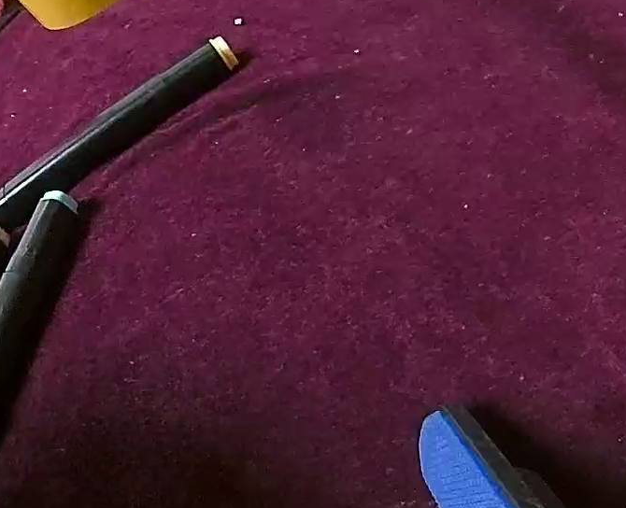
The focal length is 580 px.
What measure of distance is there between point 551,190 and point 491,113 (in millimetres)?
33

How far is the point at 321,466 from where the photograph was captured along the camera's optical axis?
0.417 feet

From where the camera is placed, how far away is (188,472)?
0.450 feet

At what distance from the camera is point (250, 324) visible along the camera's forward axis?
0.508 feet

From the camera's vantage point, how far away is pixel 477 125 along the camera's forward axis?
0.529 ft

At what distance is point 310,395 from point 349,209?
5.4 centimetres

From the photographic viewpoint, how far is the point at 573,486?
10.5 centimetres

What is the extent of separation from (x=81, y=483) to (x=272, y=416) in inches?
2.38

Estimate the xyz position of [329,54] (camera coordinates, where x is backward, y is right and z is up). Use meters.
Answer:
(-0.202, 0.008, 0.073)

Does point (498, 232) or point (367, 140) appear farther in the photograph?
point (367, 140)

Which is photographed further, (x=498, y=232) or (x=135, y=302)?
(x=135, y=302)

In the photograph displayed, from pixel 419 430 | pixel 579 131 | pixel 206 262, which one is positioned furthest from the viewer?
pixel 206 262

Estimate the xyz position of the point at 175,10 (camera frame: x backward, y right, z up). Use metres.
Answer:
(-0.267, -0.066, 0.124)

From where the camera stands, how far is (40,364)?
17.4cm

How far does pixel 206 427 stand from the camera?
0.467ft

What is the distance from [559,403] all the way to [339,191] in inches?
3.41

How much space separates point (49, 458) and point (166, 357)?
0.049 meters

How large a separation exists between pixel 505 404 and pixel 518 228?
45 millimetres

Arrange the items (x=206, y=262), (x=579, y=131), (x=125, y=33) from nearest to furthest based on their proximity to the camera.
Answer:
(x=579, y=131) → (x=206, y=262) → (x=125, y=33)

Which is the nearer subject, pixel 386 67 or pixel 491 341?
pixel 491 341

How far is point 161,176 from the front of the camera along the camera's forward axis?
201 mm

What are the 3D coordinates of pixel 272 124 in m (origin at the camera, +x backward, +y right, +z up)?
(-0.193, -0.013, 0.044)

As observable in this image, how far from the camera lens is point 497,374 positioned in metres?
0.124
